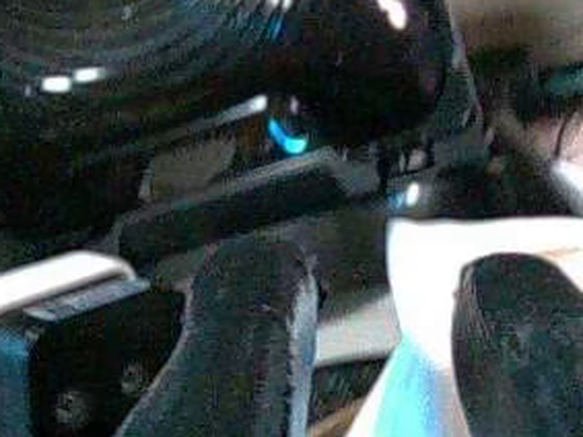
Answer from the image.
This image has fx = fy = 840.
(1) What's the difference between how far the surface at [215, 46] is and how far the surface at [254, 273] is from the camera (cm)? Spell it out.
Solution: Sixty centimetres
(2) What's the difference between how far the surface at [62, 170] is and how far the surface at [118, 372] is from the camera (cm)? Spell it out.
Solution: Fifty-nine centimetres
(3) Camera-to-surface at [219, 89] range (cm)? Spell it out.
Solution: Seventy centimetres
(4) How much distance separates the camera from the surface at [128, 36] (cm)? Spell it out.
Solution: Sixty-nine centimetres
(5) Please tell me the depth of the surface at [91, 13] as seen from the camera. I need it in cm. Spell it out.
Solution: Sixty-nine centimetres
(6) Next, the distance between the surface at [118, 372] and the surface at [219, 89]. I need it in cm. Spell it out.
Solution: Fifty-four centimetres
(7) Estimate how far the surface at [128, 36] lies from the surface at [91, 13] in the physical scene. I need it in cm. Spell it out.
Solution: Four centimetres
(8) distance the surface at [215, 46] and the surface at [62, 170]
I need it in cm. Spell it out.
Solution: Twenty centimetres
